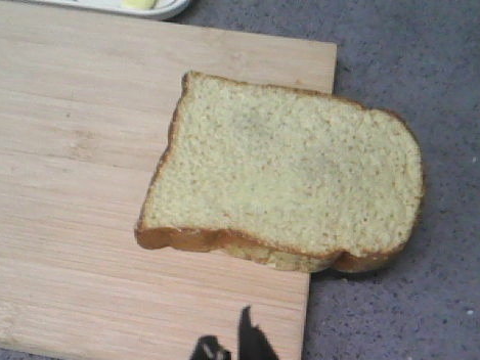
(1) Using the wooden cutting board at pixel (36, 109) as the anchor, say whether the bread is right or left of it in the image.
Solution: Right
(2) Would the bread be too wide to fit between fingers spread 4 inches apart? Return a boolean.
Solution: True
(3) To land on the bread, should the wooden cutting board at pixel (36, 109) move up or down on screen?
Solution: Down
